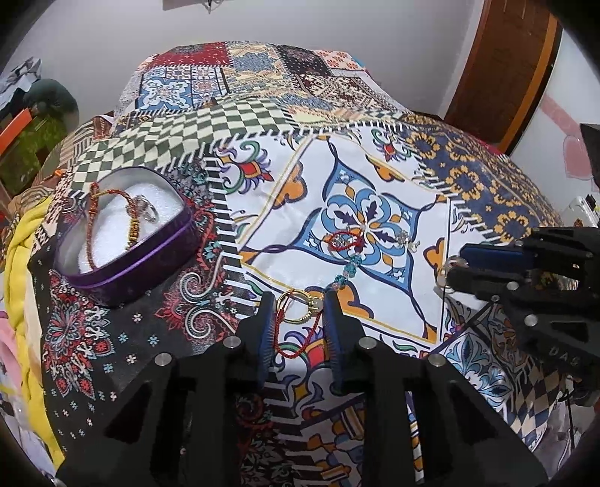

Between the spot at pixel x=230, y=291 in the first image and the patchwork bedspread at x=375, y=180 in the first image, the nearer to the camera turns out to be the spot at pixel x=230, y=291 in the first image.
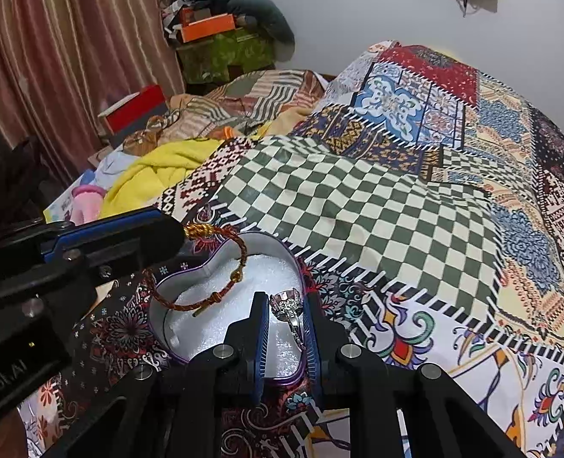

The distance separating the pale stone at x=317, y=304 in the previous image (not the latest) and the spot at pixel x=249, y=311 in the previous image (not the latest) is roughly 3.9 centimetres.
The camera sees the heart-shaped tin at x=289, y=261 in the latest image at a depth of 16.8 centimetres.
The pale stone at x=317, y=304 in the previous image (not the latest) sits 13.0 centimetres from the camera.
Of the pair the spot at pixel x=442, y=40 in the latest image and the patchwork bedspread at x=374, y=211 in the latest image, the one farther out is the spot at pixel x=442, y=40 in the latest image.
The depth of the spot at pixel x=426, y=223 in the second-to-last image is 17.9 centimetres.
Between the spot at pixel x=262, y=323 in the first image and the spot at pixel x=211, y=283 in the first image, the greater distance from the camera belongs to the spot at pixel x=211, y=283 in the first image.
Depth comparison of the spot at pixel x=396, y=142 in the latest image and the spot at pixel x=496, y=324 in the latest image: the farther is the spot at pixel x=396, y=142 in the latest image.
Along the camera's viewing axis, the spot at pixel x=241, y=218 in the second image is 21.8 centimetres out.
